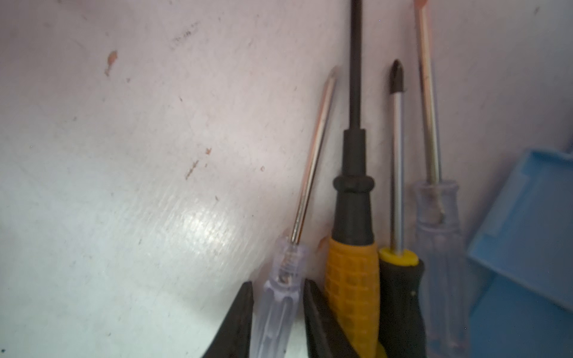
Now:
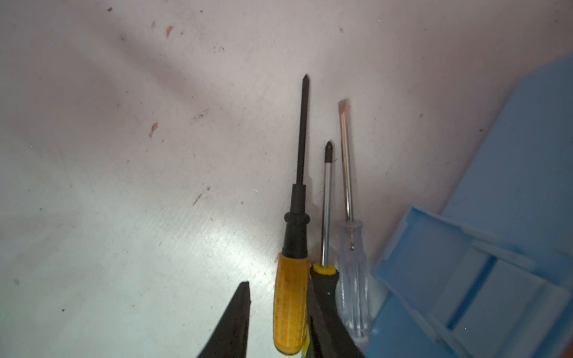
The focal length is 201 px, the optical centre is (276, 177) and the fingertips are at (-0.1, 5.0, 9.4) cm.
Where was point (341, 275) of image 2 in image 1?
[425, 264]
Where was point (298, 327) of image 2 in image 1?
[369, 351]
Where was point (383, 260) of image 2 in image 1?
[487, 235]
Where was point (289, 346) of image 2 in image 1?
out of view
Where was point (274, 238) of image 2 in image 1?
[314, 219]
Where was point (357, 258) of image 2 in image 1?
[451, 237]
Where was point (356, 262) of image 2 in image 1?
[450, 242]
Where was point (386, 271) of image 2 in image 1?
[490, 249]
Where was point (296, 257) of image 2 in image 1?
[359, 243]
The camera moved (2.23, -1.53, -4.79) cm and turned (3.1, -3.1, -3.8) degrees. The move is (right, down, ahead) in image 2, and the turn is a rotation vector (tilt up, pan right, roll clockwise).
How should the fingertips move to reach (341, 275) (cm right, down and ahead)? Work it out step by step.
In image 1: (425, 264)
Lens distortion: small
With the camera's turn undone = (425, 264) rotated by (-3.1, 3.1, 3.8) degrees = (440, 292)
Parallax in x = 440 − 341 = 99 px
Pixels from centre = 440 − 276 = 164 px
Depth = (focal length × move right − pixels from centre × move ahead) / parallax = (201 × 2.23 − 164 × (-4.79)) / 99 = (448.23 − (-785.56)) / 99 = 1233.79 / 99 = 12.5 cm
Right of the camera ≈ 4.0 cm
Down from the camera ≈ 5.6 cm
From the fingertips = (right, down, depth) − fingertips = (4.0, 5.6, 12.5) − (-0.1, 5.0, 9.4) = (4.1, 0.6, 3.1) cm
Would the fingertips close on that exact spot? no
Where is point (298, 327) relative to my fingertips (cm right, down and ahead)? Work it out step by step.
In image 1: (369, 351)
Lens distortion: small
With the camera's turn undone = (369, 351) rotated by (-3.1, 3.1, 3.8) degrees = (375, 383)
Parallax in x = 375 − 298 = 77 px
Pixels from centre = 375 − 276 = 99 px
Depth = (focal length × move right − pixels from centre × move ahead) / parallax = (201 × 2.23 − 99 × (-4.79)) / 77 = (448.23 − (-474.21)) / 77 = 922.44 / 77 = 12.0 cm
Right of the camera ≈ 1.4 cm
Down from the camera ≈ 8.4 cm
From the fingertips = (right, down, depth) − fingertips = (1.4, 8.4, 12.0) − (-0.1, 5.0, 9.4) = (1.5, 3.4, 2.6) cm
Would the fingertips close on that exact spot? no
